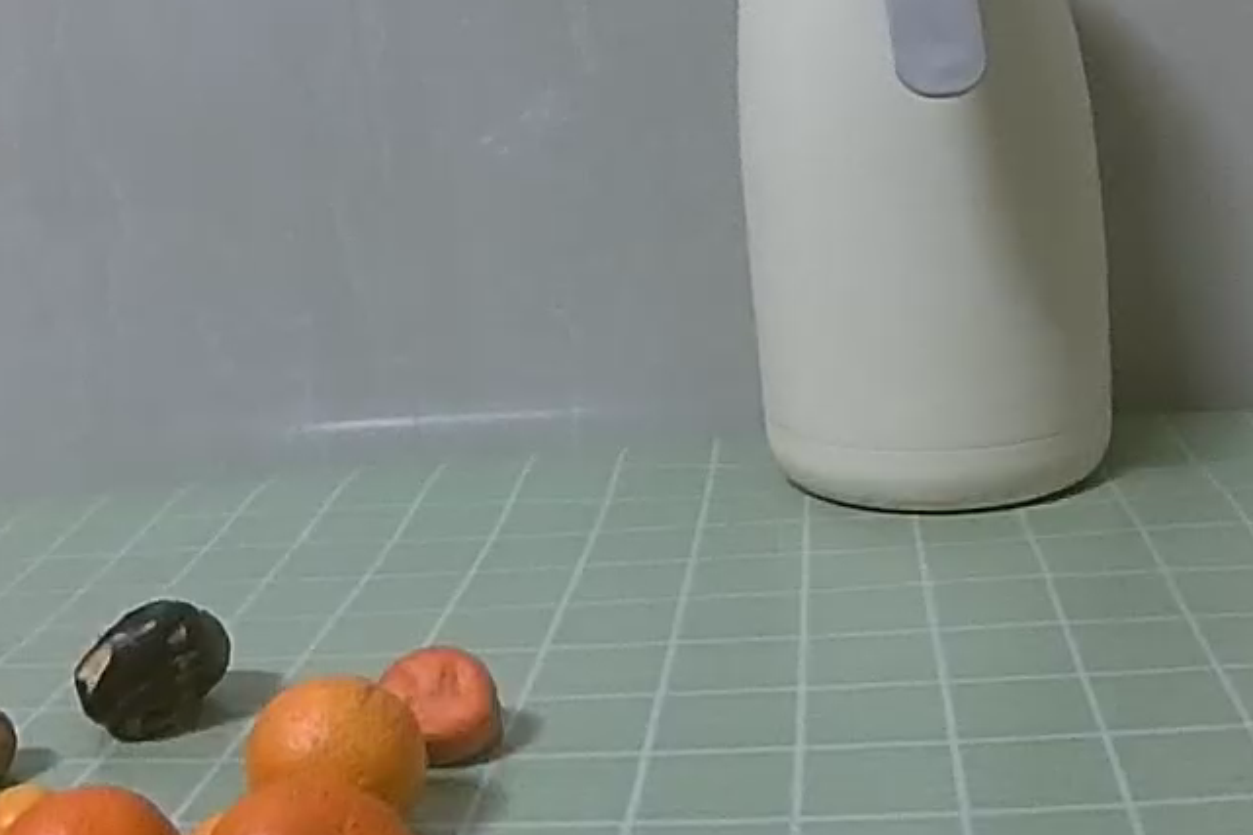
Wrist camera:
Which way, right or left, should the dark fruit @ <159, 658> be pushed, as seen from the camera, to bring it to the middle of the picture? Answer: right
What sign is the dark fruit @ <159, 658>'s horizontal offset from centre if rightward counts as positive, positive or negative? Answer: negative
